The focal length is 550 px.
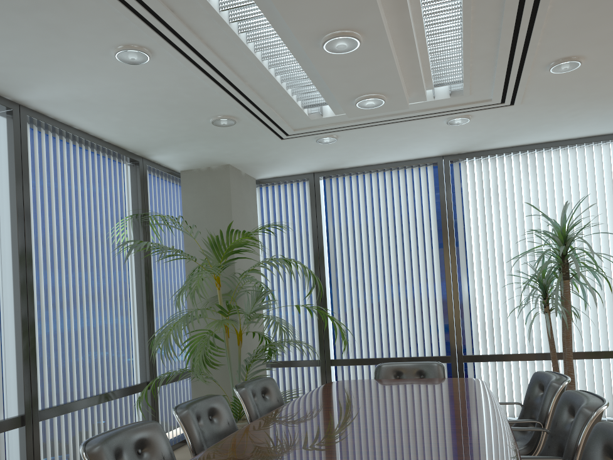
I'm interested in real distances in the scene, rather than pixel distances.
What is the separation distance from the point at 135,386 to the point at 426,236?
11.7 ft

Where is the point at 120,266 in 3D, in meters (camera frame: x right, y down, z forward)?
(-1.81, 0.35, 5.36)

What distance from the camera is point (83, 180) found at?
4905 mm

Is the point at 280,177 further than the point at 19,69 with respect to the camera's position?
Yes

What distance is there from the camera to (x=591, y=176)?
6.03 metres

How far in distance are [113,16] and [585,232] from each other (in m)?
5.10

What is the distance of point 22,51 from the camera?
3392 mm

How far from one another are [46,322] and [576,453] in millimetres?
3801

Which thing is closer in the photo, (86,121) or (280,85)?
(280,85)

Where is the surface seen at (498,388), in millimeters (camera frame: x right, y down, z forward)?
(2148, 1764, 6056)

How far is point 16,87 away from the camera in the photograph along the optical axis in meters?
3.88

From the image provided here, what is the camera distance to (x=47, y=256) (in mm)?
4359

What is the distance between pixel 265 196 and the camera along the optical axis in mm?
7038

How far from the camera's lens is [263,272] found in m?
6.92

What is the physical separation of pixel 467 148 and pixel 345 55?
127 inches

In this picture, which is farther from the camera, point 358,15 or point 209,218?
point 209,218

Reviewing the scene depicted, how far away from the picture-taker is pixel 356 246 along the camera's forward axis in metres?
6.66

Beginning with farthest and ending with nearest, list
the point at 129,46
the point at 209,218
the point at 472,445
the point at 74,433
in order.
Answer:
the point at 209,218, the point at 74,433, the point at 129,46, the point at 472,445

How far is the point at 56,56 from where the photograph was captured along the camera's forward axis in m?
3.49

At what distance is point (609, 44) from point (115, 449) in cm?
391

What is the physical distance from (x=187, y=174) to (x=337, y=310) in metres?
2.35

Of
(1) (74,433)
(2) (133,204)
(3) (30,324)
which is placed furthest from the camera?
(2) (133,204)

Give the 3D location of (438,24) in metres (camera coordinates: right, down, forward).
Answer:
(0.78, -1.22, 3.44)
